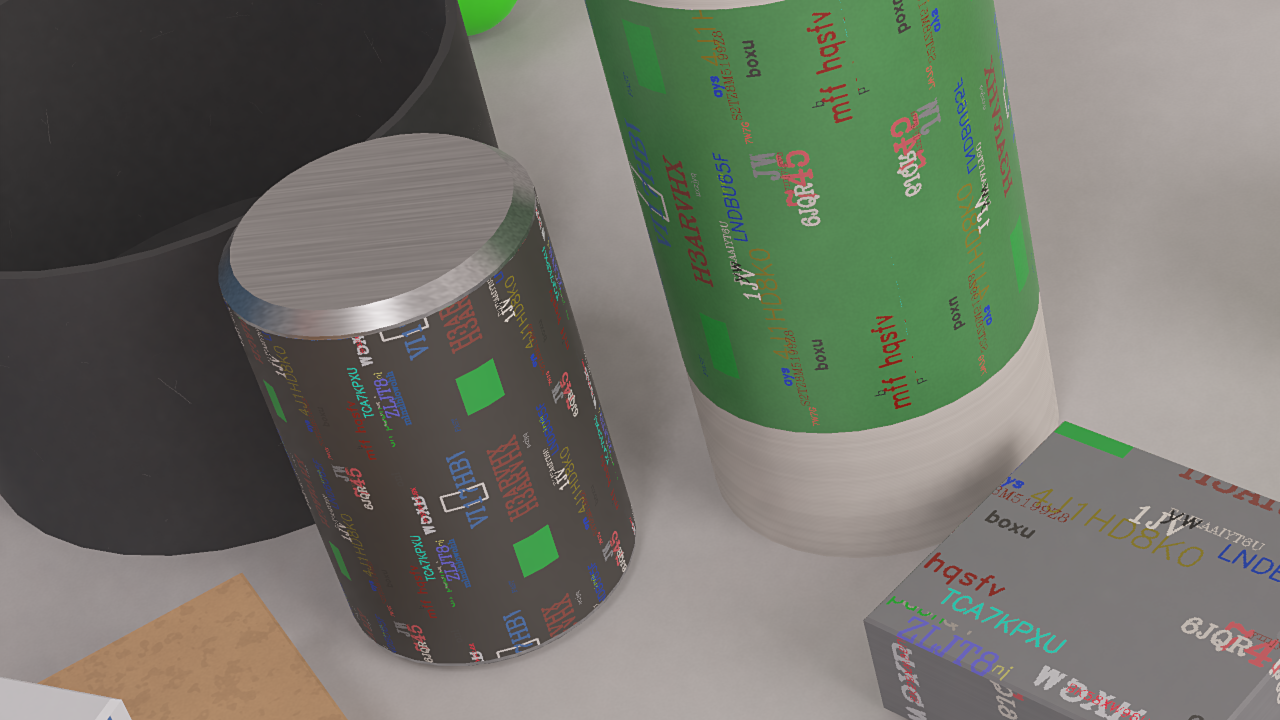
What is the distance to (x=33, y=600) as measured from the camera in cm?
66.1

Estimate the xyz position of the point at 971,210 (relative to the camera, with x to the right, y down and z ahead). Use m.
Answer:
(0.073, -0.033, 0.555)

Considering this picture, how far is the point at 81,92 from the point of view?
0.75m

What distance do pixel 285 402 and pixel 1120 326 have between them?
0.728 ft

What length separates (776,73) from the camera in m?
0.52

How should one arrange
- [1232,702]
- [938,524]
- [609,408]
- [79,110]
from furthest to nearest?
[79,110], [609,408], [938,524], [1232,702]

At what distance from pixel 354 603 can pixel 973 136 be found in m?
0.19

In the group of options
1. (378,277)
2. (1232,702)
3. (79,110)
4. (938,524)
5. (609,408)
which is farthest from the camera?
(79,110)

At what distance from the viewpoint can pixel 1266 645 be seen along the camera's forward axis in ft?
1.69

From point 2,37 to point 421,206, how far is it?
22.1 centimetres

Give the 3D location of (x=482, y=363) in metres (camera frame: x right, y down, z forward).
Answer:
(-0.034, 0.001, 0.551)

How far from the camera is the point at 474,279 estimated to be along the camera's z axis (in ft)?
1.78

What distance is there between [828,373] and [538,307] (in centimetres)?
6.7

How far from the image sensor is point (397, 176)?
57.5 centimetres

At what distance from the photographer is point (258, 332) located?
21.62 inches

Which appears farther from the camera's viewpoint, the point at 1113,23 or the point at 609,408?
the point at 1113,23

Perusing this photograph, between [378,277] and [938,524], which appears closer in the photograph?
[378,277]

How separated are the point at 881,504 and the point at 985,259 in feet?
0.22

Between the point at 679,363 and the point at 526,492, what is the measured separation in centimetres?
11.5

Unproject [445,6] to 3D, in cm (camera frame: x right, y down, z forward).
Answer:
(-5.1, -9.3, 66.3)

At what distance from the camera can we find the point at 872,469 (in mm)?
585

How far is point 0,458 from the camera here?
0.67m

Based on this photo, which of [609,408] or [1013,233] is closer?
[1013,233]
